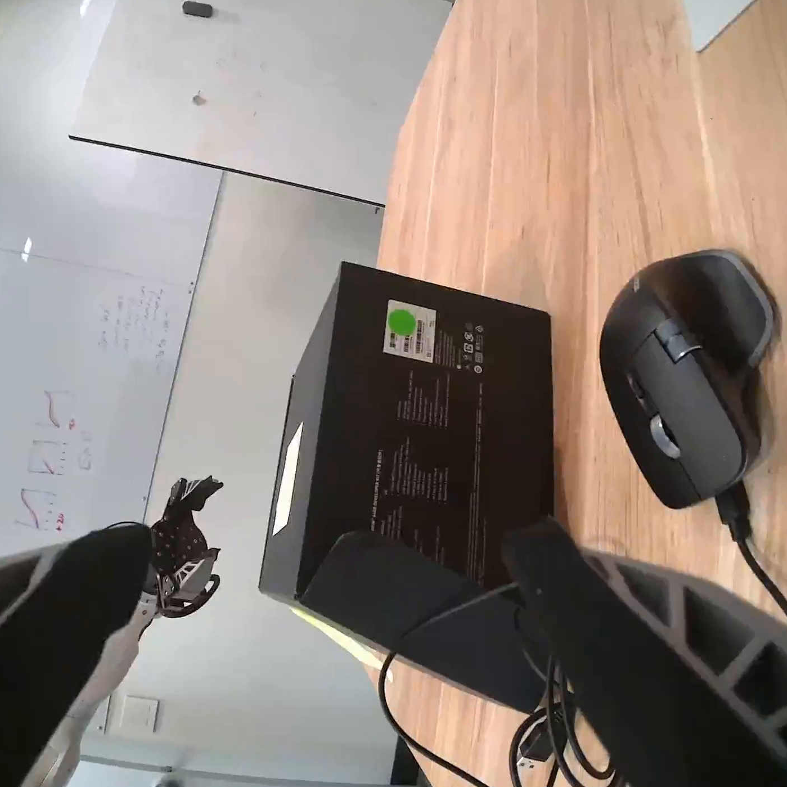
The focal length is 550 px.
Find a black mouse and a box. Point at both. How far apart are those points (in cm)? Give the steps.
Black mouse: pixel (659, 339), depth: about 21.1 cm
Box: pixel (414, 455), depth: about 32.3 cm
Offset across the image: about 10.2 cm
Depth offset = 32.3 - 21.1 = 11.2 cm
Distance = sqrt(offset across the image^2 + depth offset^2) = sqrt(10.2^2 + 11.2^2) = 15.1 cm
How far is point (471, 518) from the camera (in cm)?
31.8
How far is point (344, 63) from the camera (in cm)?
233.1
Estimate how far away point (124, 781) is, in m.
1.755
